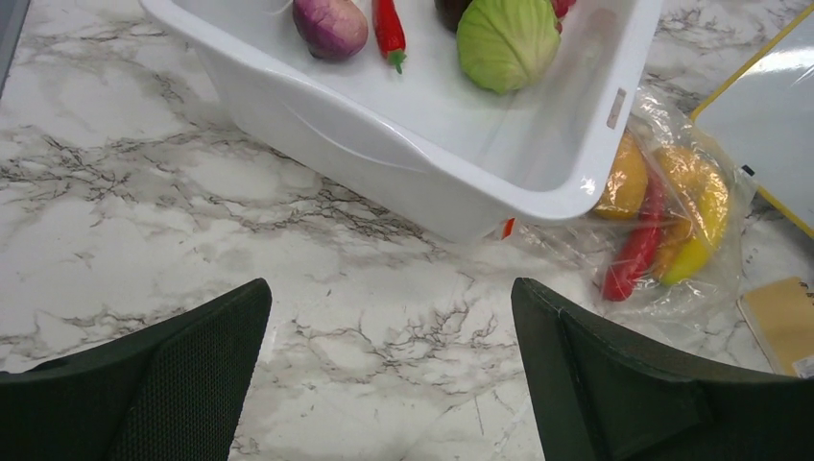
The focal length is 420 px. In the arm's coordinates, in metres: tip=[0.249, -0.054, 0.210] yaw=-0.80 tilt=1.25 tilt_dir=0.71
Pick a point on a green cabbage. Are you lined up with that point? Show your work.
Green cabbage: at (507, 28)
Spot straight below the gripper: (356, 349)
Gap right in the picture ≈ 0.119 m
Gap up in the picture ≈ 0.273 m
Picture right, in the arm's axes = (cos(yaw), sin(yaw)) = (cos(-0.80), sin(-0.80)) = (0.697, -0.717)
Picture up, in the arm's axes = (-sin(yaw), cos(yaw)) = (0.717, 0.697)
Move = gap right · picture right + gap up · picture up = 0.119 · (0.697, -0.717) + 0.273 · (0.717, 0.697) = (0.279, 0.105) m
Goal = tip + move = (0.249, -0.054) + (0.279, 0.105) = (0.528, 0.051) m
Length of the move = √(0.279² + 0.105²) = 0.298 m
Lined up (within 0.02 m)? 0.298 ≥ 0.02, so no
